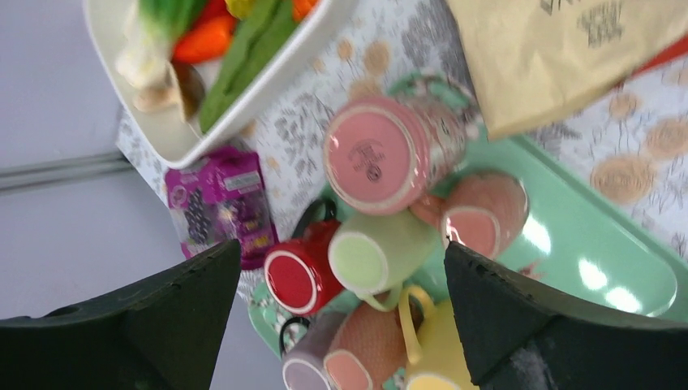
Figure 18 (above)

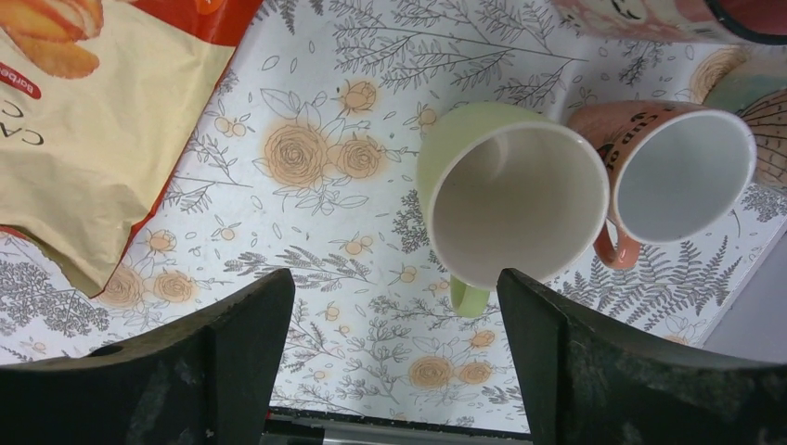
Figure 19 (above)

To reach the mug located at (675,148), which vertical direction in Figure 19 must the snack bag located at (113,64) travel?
down
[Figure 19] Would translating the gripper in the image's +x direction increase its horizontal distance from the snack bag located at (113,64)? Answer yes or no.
Yes
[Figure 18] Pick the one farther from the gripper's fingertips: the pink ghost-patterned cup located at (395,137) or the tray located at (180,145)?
tray
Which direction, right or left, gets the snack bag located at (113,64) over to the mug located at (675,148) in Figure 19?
right
